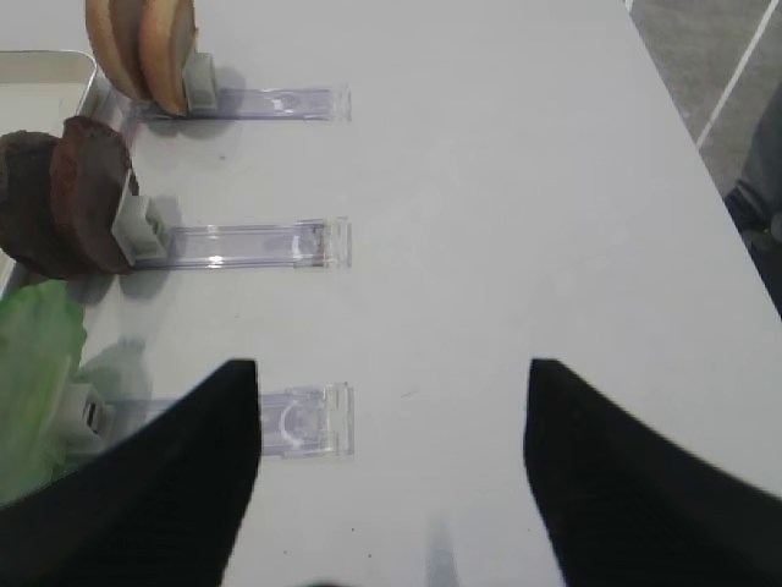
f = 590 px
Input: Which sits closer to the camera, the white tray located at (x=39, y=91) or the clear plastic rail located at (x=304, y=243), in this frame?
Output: the clear plastic rail
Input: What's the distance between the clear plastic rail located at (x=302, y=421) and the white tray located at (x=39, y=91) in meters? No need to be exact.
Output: about 0.37 metres
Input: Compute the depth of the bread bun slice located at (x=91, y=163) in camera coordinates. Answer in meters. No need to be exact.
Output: about 0.33 metres
